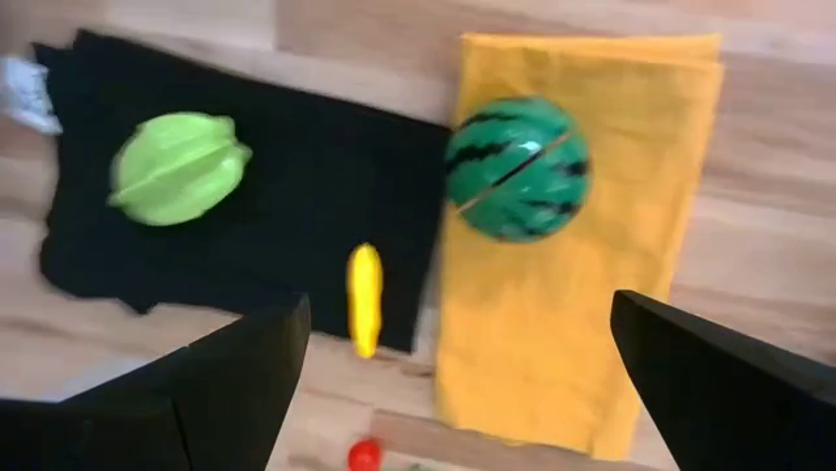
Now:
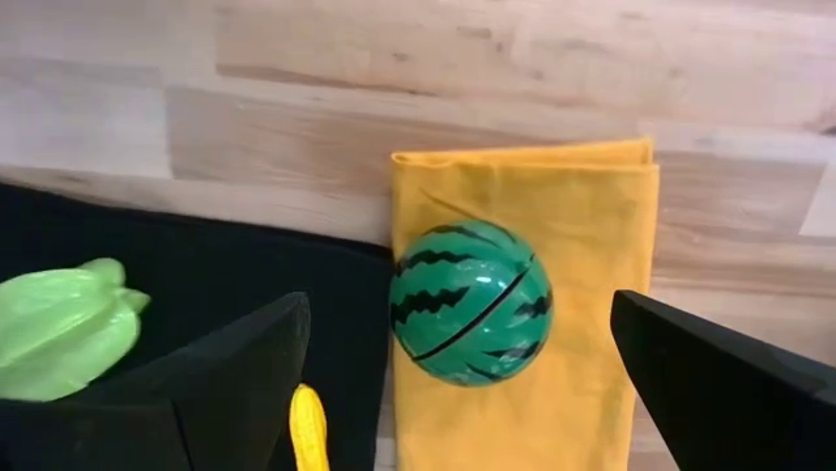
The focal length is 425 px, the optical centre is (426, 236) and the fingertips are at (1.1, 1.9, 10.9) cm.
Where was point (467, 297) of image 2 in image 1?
[509, 150]
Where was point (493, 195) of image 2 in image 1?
[550, 81]
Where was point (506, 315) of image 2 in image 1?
[542, 170]
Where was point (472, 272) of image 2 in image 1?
[516, 130]
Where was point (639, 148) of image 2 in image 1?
[706, 45]
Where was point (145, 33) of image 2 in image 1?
out of view
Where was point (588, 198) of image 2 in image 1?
[643, 91]
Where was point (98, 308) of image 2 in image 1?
[211, 149]
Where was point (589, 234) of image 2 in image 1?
[640, 130]
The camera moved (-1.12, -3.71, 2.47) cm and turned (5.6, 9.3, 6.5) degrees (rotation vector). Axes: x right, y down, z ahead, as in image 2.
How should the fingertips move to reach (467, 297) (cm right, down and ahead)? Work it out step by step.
In image 1: (509, 150)
Lens distortion: small
Corrected for the turn = (509, 150) rotated by (-5.6, -9.3, -6.5) degrees = (431, 189)
Shift in y = 189 - 297 = -108 px
Pixels from centre = 189 - 236 = -47 px
Depth = (focal length * move down - pixels from centre * move ahead) / shift = (425 * (-3.71) - (-47) * 2.47) / (-108) = (-1576.75 - (-116.09)) / (-108) = -1460.66 / (-108) = 13.5 cm
Right of the camera = (x - centre x) * depth / focal length = (467 - 426) * 13.5 / 425 = 1.3 cm
Down from the camera = (y - centre y) * depth / focal length = (297 - 236) * 13.5 / 425 = 1.9 cm
From the fingertips = (right, down, depth) - fingertips = (1.3, 1.9, 13.5) - (1.1, 1.9, 10.9) = (0.2, 0.0, 2.6) cm
Between the fingers? no
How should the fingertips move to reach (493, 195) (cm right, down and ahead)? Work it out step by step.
In image 1: (550, 81)
Lens distortion: small
Corrected for the turn = (550, 81) rotated by (-5.6, -9.3, -6.5) degrees = (461, 122)
Shift in y = 122 - 195 = -73 px
Pixels from centre = 122 - 236 = -114 px
Depth = (focal length * move down - pixels from centre * move ahead) / shift = (425 * (-3.71) - (-114) * 2.47) / (-73) = (-1576.75 - (-281.58)) / (-73) = -1295.17 / (-73) = 17.7 cm
Right of the camera = (x - centre x) * depth / focal length = (493 - 426) * 17.7 / 425 = 2.8 cm
Down from the camera = (y - centre y) * depth / focal length = (195 - 236) * 17.7 / 425 = -1.7 cm
From the fingertips = (right, down, depth) - fingertips = (2.8, -1.7, 17.7) - (1.1, 1.9, 10.9) = (1.7, -3.6, 6.8) cm
Between the fingers? no
